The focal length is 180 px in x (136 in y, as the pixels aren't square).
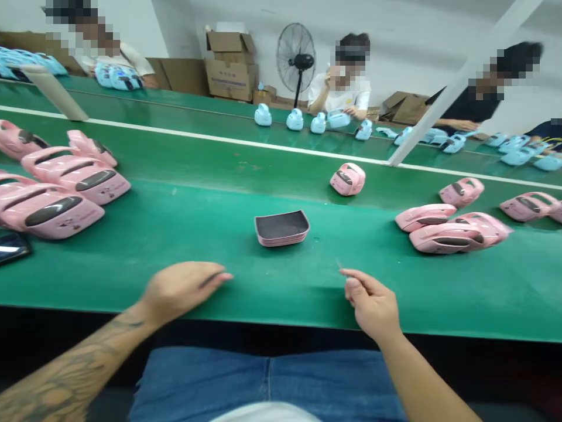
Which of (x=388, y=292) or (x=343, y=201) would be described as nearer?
(x=388, y=292)

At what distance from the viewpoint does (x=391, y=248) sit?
44.1 cm

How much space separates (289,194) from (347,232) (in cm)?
22.4

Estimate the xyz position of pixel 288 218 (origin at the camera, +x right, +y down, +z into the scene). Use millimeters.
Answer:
(16, 20, 383)

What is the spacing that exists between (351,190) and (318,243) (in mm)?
260

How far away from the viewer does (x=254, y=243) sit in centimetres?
42.2

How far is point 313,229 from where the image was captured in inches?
18.42

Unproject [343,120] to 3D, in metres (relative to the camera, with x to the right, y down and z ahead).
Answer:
(0.329, -0.625, 0.936)

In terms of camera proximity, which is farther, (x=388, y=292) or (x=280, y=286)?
(x=280, y=286)

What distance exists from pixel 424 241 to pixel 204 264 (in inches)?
18.92

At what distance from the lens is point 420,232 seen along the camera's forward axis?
0.428 meters

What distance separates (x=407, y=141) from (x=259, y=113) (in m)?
0.708

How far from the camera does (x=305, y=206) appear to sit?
20.87 inches

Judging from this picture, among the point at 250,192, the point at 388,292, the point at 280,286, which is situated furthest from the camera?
the point at 250,192

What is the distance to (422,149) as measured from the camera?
3.586ft

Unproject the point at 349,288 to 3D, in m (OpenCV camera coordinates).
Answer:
(0.112, 0.168, 0.292)

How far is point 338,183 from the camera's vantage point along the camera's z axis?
1.889 ft

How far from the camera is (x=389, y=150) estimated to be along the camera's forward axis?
1.040m

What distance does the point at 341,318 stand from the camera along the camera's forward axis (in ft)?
1.082

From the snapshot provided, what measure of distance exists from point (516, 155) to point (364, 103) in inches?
40.29

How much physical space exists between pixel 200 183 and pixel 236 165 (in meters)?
0.175

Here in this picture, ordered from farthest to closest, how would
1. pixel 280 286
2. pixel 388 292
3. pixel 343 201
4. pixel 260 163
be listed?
pixel 260 163, pixel 343 201, pixel 280 286, pixel 388 292

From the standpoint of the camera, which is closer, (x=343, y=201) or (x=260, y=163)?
(x=343, y=201)
